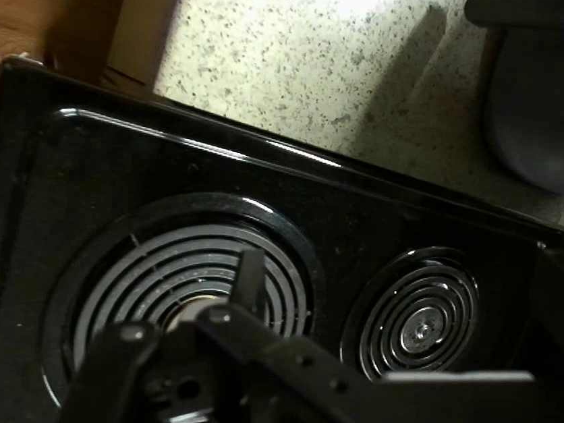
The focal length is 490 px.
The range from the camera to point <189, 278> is 15.2in.
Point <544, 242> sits 21.6in from the camera.
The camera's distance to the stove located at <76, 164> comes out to 13.3in.
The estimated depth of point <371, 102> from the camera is 18.7in.
